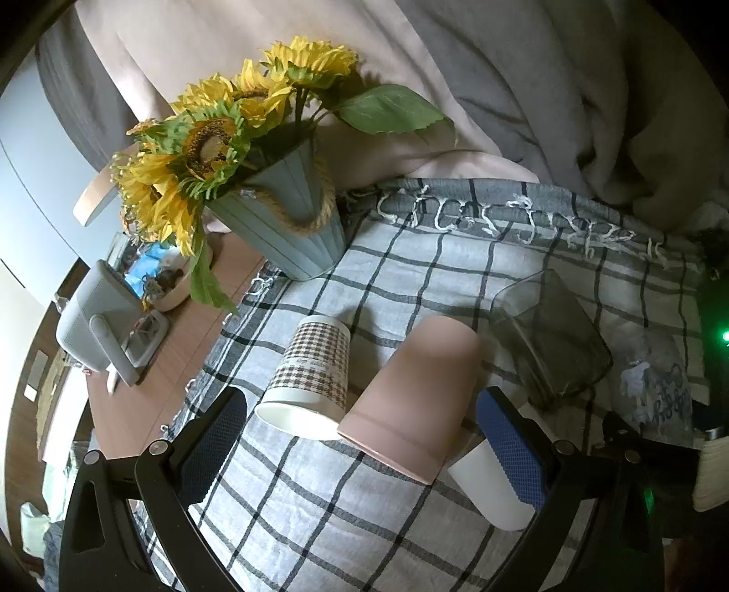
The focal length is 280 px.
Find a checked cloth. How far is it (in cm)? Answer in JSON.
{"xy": [318, 515], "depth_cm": 18.3}
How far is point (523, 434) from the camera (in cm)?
7.1
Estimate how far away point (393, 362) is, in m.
0.187
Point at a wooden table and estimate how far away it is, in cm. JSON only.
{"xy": [182, 346], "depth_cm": 38.2}
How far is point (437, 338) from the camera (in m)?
0.184
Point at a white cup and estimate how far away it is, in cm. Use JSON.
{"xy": [492, 483], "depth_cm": 12.0}
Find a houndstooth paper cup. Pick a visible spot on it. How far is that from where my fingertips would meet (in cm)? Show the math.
Where the fingertips would meet: pixel (360, 381), depth ≈ 13.1 cm
Houndstooth paper cup: pixel (314, 369), depth ≈ 20.3 cm
Ahead = object depth - fingertip depth = 20.3 - 13.1 = 7.2 cm
Right of the fingertips ≈ -3.4 cm
Down from the fingertips ≈ 1.0 cm
Straight-line distance = √(ahead² + right² + down²) = √(7.2² + (-3.4)² + 1.0²) = 8.0 cm
